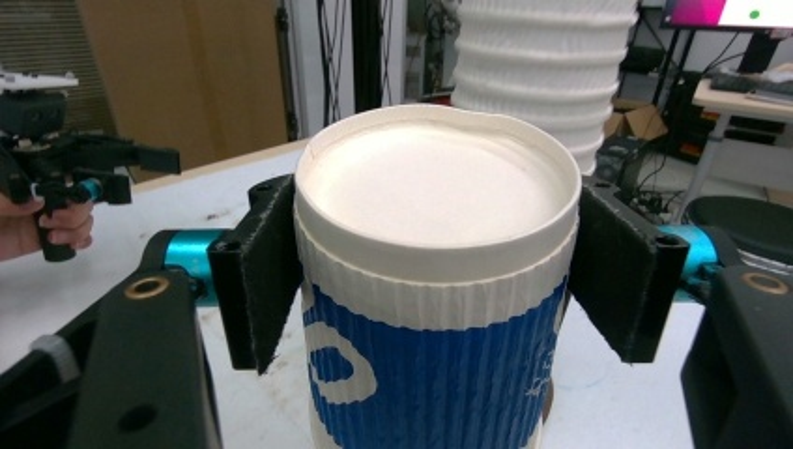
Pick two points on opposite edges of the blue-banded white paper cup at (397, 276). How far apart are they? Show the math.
True size ~ 5.4 cm
Edge pixels: (305, 276), (565, 276)
Size in the image = 565 - 305 = 260 px
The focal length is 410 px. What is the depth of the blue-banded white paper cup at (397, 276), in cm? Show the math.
Depth = focal length * true size / size in the image = 410 * 5.4 / 260 = 8.5 cm
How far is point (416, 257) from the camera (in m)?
0.069
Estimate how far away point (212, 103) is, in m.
1.869
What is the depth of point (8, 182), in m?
0.286
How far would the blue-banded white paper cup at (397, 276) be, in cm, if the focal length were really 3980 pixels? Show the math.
Depth = focal length * true size / size in the image = 3980 * 5.4 / 260 = 82.7 cm
